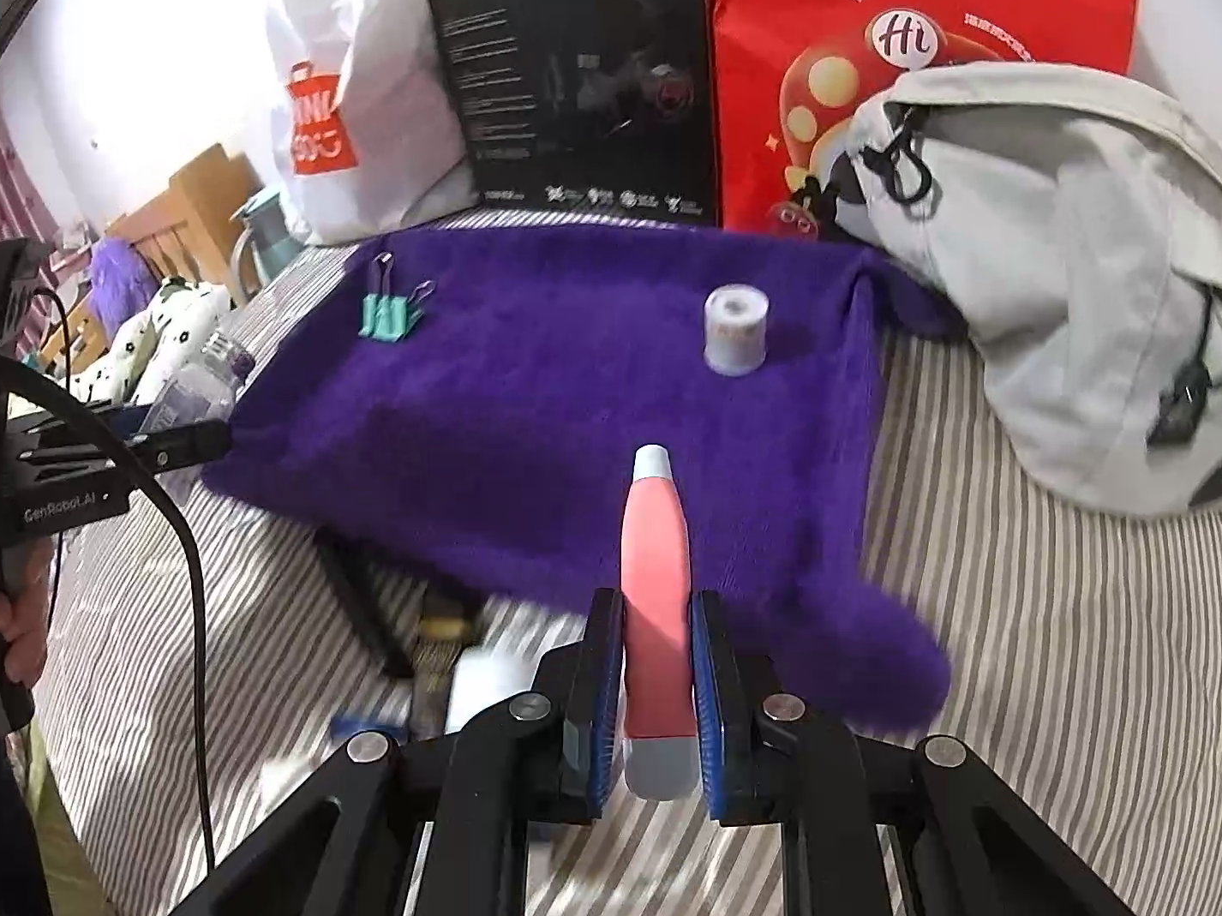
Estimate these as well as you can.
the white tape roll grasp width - 1.1 inches
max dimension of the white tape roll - 1.7 inches
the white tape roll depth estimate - 9.1 inches
